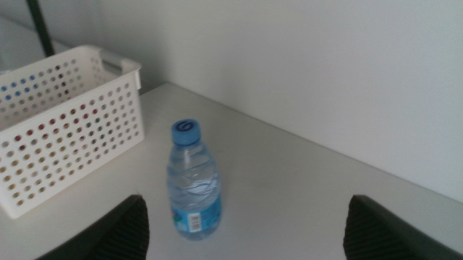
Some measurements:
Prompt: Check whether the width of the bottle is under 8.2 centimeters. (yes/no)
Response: yes

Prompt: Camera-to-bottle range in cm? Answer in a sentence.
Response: The camera sees the bottle at a depth of 37 centimeters.

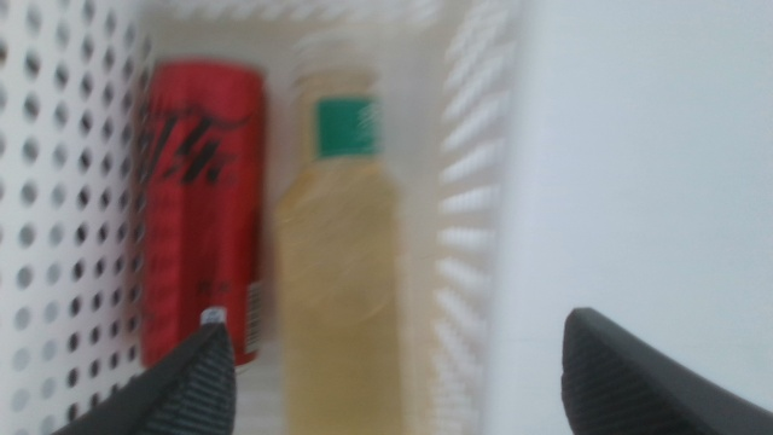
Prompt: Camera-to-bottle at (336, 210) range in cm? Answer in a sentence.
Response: The camera sees the bottle at (336, 210) at a depth of 24 centimeters.

